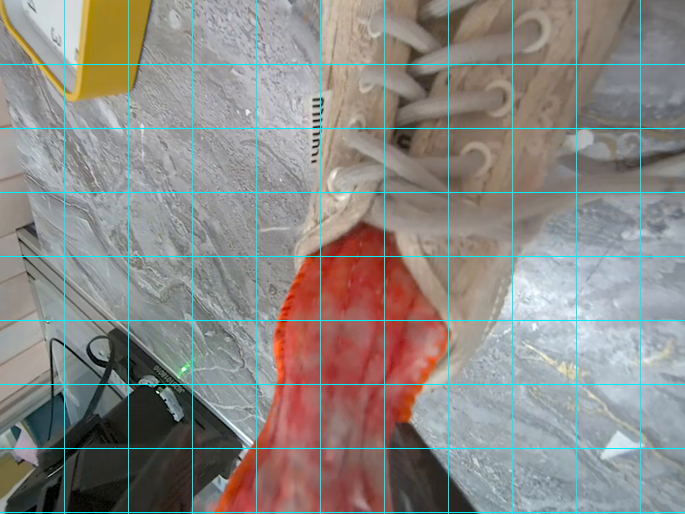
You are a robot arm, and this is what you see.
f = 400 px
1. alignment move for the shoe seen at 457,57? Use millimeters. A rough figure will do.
Right by 42 millimetres / up by 78 millimetres.
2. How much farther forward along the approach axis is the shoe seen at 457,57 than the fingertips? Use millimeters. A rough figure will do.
Approx. 51 millimetres.
